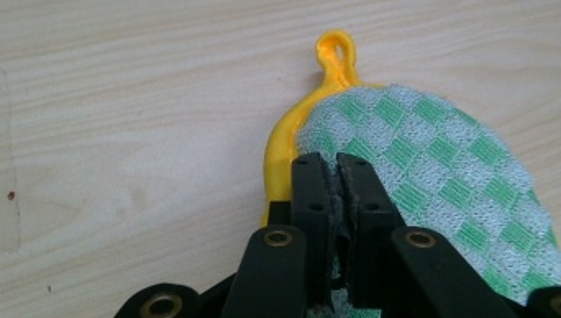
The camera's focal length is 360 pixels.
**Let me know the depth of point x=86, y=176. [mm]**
159 mm.

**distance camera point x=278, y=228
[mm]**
76 mm.

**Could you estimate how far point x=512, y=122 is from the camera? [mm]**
162 mm.

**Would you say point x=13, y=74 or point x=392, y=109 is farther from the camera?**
Point x=13, y=74.

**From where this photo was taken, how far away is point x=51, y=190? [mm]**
157 mm.

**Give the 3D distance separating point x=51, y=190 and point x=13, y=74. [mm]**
64 mm.

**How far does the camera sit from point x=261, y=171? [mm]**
158 mm.

